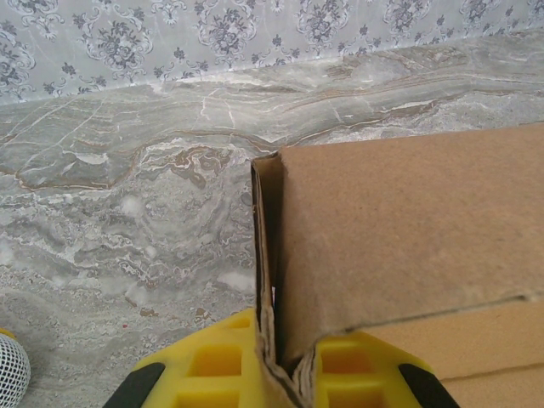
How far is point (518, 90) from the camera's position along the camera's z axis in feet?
1.244

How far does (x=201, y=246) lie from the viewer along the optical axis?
0.245 metres

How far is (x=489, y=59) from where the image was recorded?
41.9cm

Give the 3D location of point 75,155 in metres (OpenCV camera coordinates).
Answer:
(-0.179, -0.043, 0.295)

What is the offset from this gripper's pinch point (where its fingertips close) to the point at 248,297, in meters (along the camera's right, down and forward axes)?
(-0.020, 0.027, 0.130)

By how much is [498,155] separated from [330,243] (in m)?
0.061

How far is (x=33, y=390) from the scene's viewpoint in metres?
0.186

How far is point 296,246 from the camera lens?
80mm

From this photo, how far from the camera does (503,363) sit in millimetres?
190

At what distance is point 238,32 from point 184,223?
0.242m

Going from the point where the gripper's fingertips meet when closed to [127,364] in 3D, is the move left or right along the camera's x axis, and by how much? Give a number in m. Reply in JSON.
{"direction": "left", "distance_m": 0.090}

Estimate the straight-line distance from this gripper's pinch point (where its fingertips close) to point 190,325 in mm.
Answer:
136

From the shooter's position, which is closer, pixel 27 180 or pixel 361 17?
pixel 27 180

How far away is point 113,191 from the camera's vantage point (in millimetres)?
272

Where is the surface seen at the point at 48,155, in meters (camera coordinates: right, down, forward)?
(-0.203, -0.043, 0.294)

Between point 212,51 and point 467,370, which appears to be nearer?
point 467,370

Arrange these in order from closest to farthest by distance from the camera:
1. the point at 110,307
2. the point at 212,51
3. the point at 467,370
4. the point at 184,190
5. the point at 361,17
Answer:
the point at 467,370, the point at 110,307, the point at 184,190, the point at 212,51, the point at 361,17

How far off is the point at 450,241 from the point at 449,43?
1.548 ft

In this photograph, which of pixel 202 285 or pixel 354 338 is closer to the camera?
pixel 354 338

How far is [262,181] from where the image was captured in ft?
0.332

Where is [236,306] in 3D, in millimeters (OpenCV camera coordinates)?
(-26, 67, 219)

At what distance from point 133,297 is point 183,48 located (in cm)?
27.9

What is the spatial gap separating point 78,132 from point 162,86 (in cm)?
10.0

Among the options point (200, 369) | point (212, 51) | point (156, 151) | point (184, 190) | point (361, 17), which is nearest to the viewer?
point (200, 369)

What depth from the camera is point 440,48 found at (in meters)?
0.429

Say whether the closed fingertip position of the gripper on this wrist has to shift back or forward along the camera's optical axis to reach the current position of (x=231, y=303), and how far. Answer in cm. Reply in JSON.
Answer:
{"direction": "forward", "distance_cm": 12.7}

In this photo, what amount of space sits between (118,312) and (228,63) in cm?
30.4
